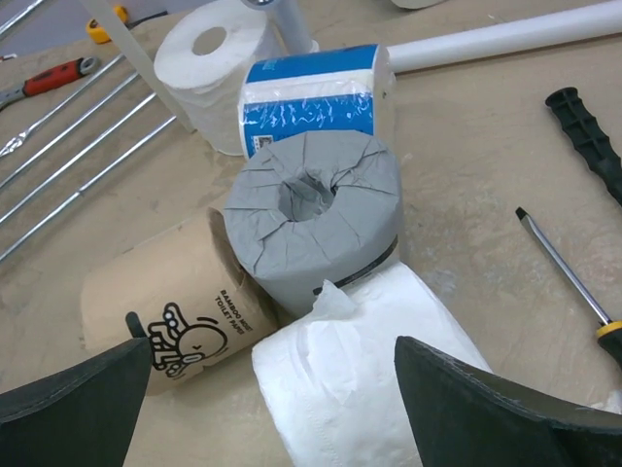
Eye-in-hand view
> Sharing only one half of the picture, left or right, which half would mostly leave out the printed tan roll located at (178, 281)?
Right.
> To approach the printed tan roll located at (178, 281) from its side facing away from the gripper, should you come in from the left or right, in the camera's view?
Left.
